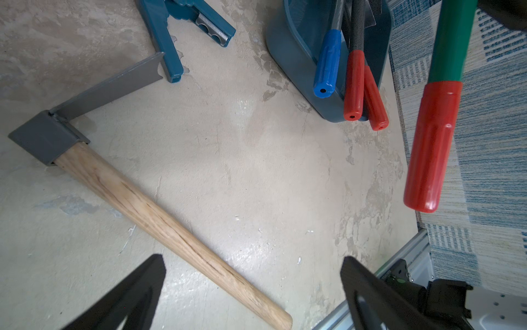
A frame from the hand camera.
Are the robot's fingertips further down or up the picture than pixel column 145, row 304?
The robot's fingertips are further up in the picture.
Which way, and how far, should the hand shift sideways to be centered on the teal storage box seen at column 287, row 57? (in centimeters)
Close to 5.1 centimeters right.
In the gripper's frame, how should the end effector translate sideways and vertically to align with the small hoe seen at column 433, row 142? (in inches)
To center the small hoe seen at column 433, row 142 on the tool axis, the gripper moves 6.6 inches right and 0.9 inches up.
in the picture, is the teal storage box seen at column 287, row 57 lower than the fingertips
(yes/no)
No.
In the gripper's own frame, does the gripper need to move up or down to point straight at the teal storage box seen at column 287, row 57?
It's up.
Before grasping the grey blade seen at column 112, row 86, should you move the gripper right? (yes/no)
No.
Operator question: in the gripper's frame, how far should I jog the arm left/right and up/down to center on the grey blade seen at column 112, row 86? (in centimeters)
It's 12.7 centimeters left and 6.9 centimeters up in the gripper's frame.
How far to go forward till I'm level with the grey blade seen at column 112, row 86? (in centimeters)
I'd say 11.2 centimeters.
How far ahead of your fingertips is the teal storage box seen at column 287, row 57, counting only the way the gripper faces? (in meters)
Roughly 0.265 meters ahead of the tips.
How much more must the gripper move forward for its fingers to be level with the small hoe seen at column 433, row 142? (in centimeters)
About 9.9 centimeters along the axis.
